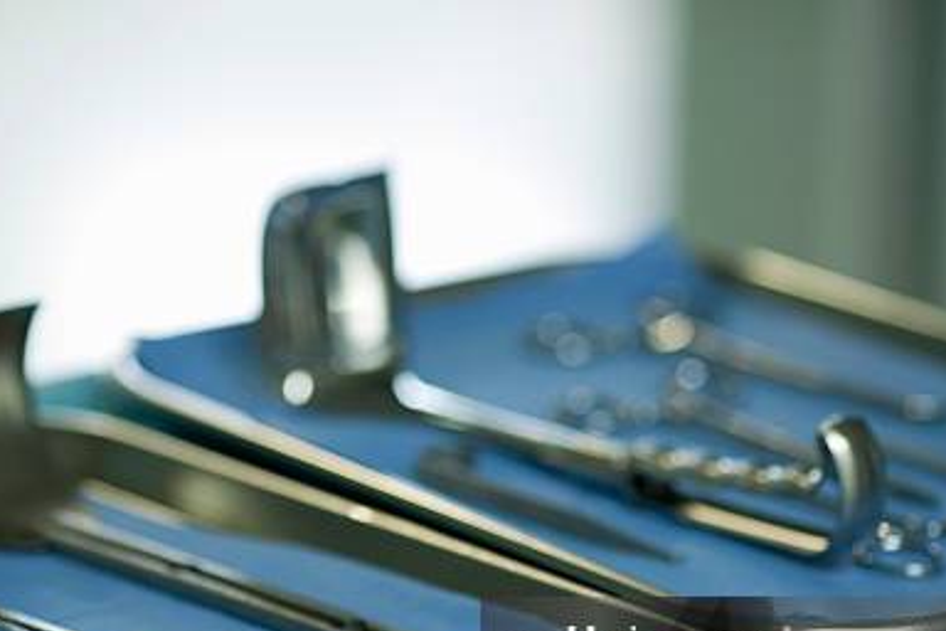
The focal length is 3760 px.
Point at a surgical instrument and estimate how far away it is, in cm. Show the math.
Pixel: (373, 378)
Endpoints: (264, 274), (856, 536)
Size in the image = √((856 - 264)² + (536 - 274)²) = 647 px
True size ≈ 22.0 cm
Distance = focal length · true size / size in the image = 3760 · 22.0 / 647 = 127.9 cm
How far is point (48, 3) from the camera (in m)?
1.63
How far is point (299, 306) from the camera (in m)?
1.29
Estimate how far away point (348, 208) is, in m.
1.29
